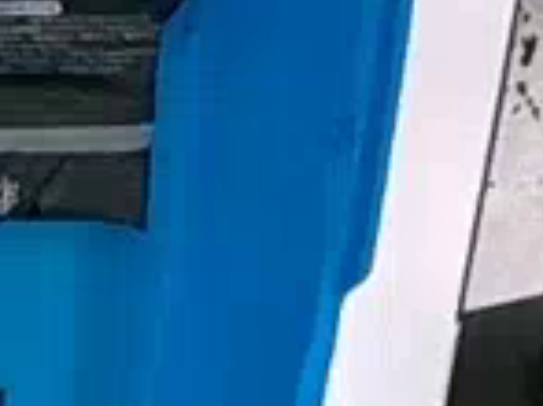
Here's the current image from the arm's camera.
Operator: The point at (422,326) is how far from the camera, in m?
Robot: 0.436 metres
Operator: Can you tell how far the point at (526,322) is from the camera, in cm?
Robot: 215.9 centimetres
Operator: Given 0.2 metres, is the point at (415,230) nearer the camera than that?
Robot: No
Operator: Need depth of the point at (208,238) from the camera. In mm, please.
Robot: 293 millimetres
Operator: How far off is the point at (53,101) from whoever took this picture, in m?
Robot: 0.232 metres
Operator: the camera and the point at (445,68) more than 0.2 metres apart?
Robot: Yes
